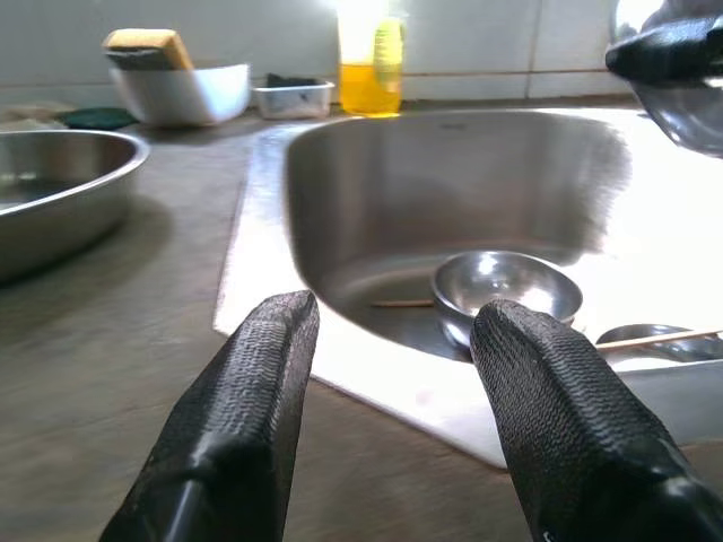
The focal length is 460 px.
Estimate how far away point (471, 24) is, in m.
0.545
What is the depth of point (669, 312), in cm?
46.8
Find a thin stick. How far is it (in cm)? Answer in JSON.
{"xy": [651, 340], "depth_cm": 42.5}
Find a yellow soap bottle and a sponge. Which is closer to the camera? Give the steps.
Yellow soap bottle: at (371, 62), depth: about 48.5 cm
Sponge: at (150, 49), depth: about 39.9 cm
Compare the depths: 39.9 < 48.5
Closer to the camera: sponge
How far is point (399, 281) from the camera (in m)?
0.539
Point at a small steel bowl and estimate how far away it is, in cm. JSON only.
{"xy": [507, 288], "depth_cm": 48.3}
